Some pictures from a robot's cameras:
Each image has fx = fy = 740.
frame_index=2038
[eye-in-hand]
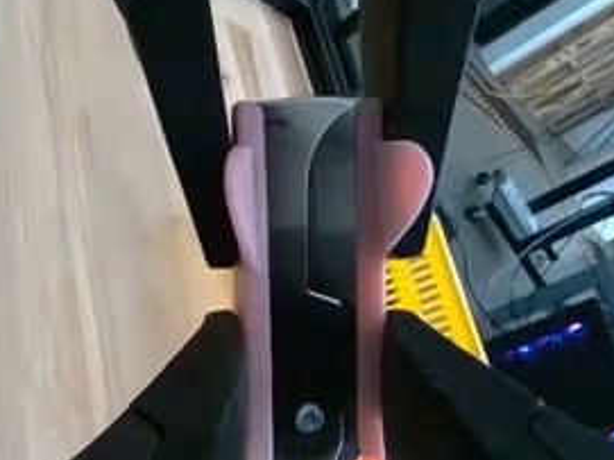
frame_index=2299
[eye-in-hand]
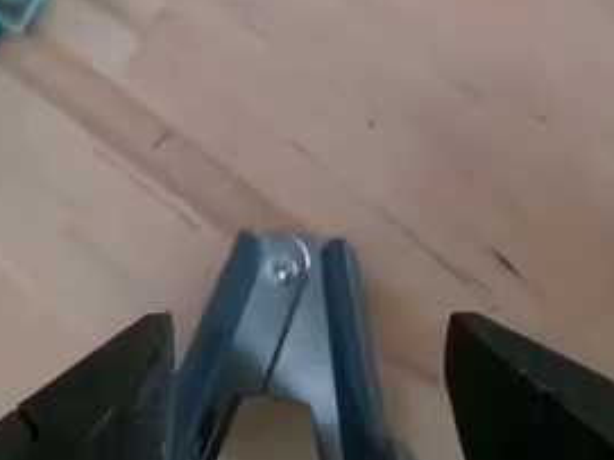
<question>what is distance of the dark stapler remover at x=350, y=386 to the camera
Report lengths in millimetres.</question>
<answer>The dark stapler remover at x=350, y=386 sits about 120 millimetres away.</answer>
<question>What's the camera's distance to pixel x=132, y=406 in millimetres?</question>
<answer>I'd say 80 millimetres.</answer>
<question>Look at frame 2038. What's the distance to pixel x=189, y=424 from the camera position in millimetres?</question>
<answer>The depth is 70 millimetres.</answer>
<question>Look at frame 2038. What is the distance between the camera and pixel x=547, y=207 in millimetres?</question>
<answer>It's 3391 millimetres away.</answer>
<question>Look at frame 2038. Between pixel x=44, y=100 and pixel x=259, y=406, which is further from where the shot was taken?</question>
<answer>Looks like pixel x=44, y=100.</answer>
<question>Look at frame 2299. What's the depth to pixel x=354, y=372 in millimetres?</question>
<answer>Around 120 millimetres.</answer>
